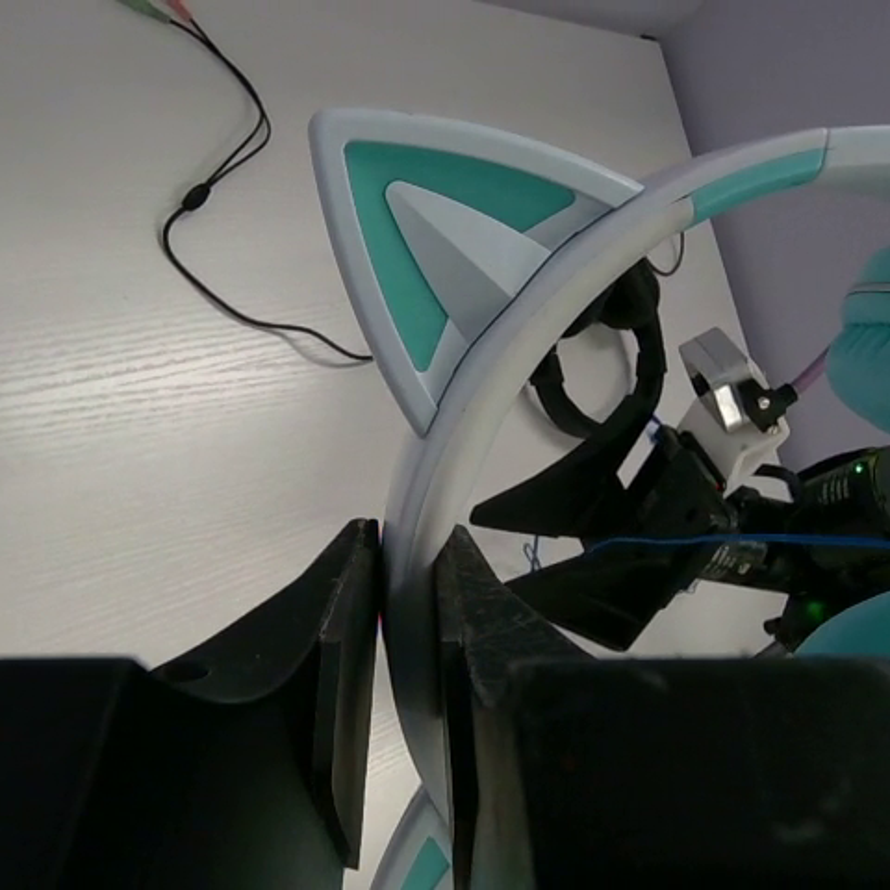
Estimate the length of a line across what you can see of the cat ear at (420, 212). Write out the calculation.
Physical size ≈ 4.0 cm
Edge pixels: (315, 119), (515, 296)
Apparent size = √((515 − 315)² + (296 − 119)²) = 267 px
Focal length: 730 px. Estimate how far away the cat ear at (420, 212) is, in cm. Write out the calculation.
Depth = focal length × physical size / apparent size = 730 × 4.0 / 267 = 10.9 cm
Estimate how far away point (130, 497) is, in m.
0.421
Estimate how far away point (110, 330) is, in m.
0.429
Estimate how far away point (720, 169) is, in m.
0.113
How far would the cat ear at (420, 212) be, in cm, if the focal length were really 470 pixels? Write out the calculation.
Depth = focal length × physical size / apparent size = 470 × 4.0 / 267 = 7.0 cm
